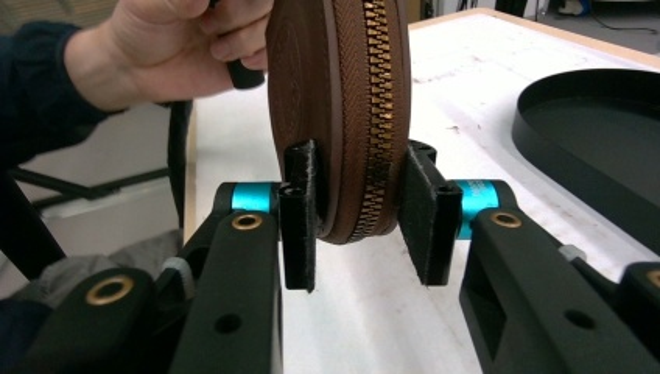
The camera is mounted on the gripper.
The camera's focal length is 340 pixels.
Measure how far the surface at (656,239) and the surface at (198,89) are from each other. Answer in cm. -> Around 31.8 centimeters.
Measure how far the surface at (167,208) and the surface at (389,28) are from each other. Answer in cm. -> Around 143.9 centimeters.
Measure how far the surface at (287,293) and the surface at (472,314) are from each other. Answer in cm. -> Around 16.0 centimeters.
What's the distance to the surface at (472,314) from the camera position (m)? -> The camera is 0.078 meters from the surface at (472,314).
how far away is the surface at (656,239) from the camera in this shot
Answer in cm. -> The camera is 20.0 centimeters from the surface at (656,239).
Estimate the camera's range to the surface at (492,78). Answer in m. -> About 0.403 meters from the camera.
